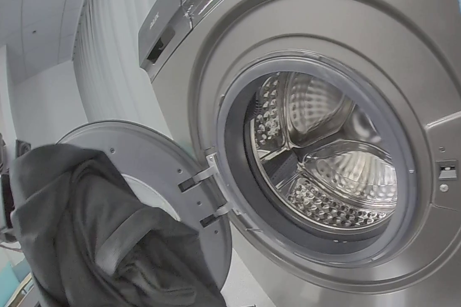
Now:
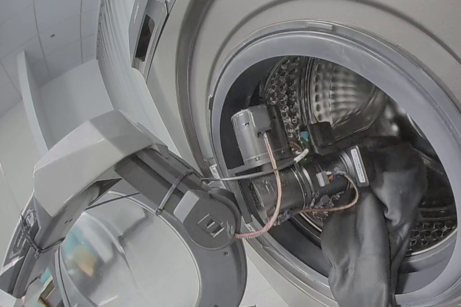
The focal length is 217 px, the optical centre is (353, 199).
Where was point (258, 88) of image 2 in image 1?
[256, 94]
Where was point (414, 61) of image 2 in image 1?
[363, 78]
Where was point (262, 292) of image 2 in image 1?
[239, 289]
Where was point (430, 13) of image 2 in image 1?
[372, 51]
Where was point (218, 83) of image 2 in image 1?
[231, 86]
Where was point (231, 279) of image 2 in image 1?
[219, 257]
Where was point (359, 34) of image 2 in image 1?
[333, 62]
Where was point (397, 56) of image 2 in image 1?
[354, 75]
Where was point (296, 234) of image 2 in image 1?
[278, 215]
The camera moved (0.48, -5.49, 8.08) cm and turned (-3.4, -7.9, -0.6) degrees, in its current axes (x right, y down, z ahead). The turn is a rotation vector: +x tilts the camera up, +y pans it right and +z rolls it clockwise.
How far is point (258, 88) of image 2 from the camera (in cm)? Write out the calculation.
Same point in image 1: (256, 94)
Lens distortion: too large to triangulate
Depth: about 23.0 cm
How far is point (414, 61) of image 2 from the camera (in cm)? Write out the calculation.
Same point in image 1: (363, 78)
Lens distortion: too large to triangulate
Depth: about 10.1 cm
